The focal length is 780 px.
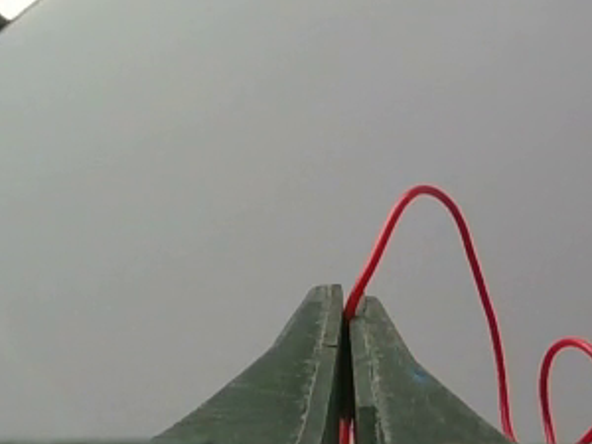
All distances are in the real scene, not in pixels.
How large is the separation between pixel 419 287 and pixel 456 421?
1.429ft

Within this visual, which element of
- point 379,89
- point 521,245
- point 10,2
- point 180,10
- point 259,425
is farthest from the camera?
point 10,2

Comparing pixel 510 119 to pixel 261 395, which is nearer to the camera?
pixel 261 395

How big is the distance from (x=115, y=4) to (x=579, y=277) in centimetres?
39.1

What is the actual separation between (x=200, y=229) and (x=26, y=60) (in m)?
0.19

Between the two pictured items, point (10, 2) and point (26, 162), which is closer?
point (26, 162)

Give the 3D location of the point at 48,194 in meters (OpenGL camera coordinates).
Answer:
(-0.176, 0.020, -0.567)

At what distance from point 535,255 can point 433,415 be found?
1.468 feet

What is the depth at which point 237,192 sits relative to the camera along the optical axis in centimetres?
54.6

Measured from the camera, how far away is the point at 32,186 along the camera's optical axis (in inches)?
22.45

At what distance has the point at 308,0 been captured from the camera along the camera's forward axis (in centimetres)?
56.6

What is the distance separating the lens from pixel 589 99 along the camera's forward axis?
1.709 feet

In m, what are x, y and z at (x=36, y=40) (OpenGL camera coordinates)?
(-0.195, 0.137, -0.596)

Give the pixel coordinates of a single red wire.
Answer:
(480, 287)

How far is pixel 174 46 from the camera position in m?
0.58

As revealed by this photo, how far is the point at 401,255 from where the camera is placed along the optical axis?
519 mm

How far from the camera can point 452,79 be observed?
53.7 centimetres

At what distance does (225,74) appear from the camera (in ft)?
1.85
